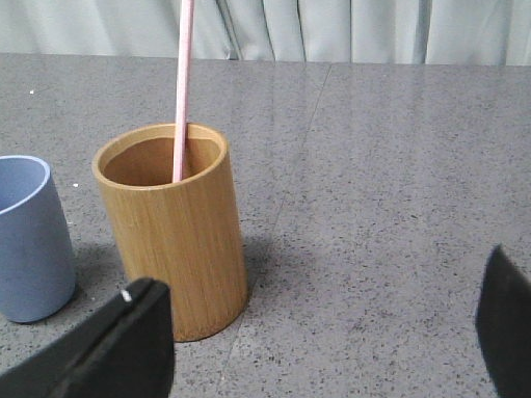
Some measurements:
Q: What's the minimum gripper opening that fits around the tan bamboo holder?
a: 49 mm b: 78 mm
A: b
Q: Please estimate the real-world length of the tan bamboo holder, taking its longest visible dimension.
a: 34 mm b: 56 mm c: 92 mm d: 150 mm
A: d
